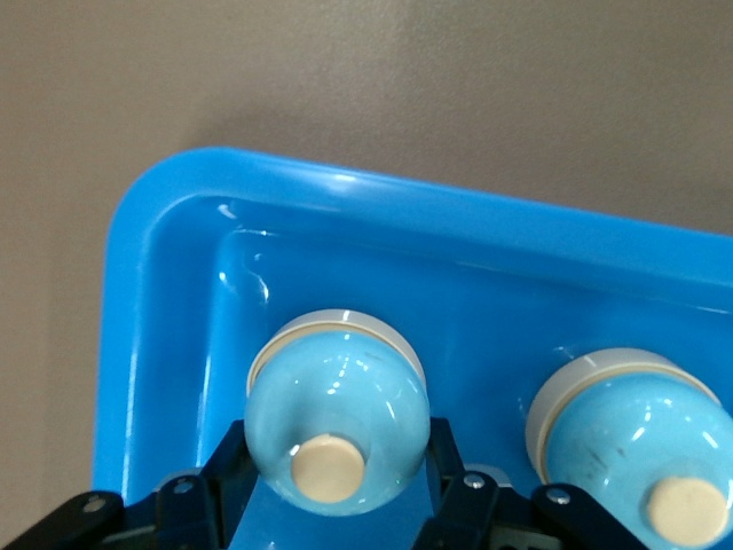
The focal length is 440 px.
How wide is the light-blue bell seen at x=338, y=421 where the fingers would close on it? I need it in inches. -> 2.2 in
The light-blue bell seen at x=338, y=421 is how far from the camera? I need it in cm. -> 12.2 cm
